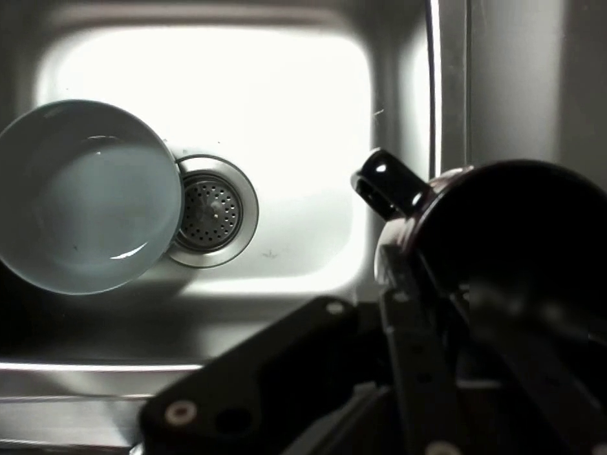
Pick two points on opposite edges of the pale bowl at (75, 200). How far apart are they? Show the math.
True size ≈ 18.0 cm
Edge pixels: (31, 111), (126, 283)
Apparent size = √((126 - 31)² + (283 - 111)²) = 196 px
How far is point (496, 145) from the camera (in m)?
0.368
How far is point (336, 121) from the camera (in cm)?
50.1
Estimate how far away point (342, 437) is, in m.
0.084
